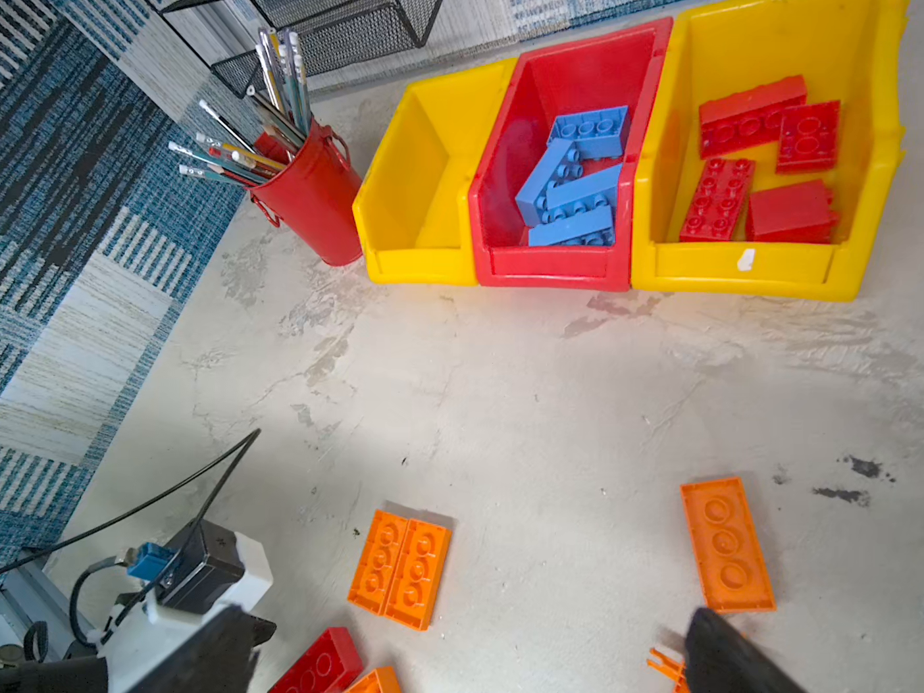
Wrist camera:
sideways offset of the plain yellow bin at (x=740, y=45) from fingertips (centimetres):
right 19.0
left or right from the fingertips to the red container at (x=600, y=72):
right
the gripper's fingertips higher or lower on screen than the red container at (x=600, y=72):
lower
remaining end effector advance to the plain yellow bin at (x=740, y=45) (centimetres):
30.6
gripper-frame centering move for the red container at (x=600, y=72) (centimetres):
right 11.1, then up 13.9
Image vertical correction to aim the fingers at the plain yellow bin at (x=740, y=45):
up
